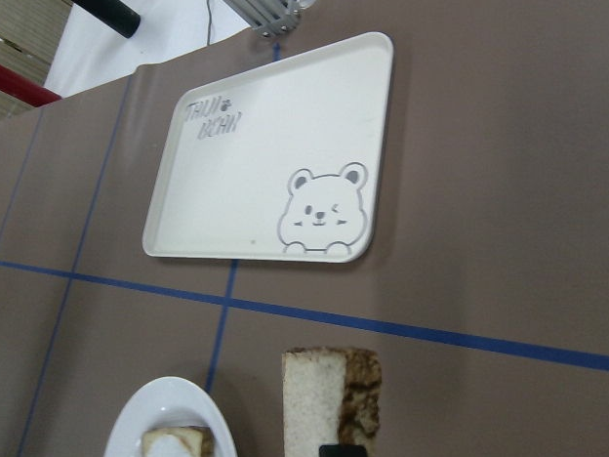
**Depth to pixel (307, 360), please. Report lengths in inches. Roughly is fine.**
It's 8 in away.

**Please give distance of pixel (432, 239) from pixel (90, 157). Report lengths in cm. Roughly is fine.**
roughly 83 cm

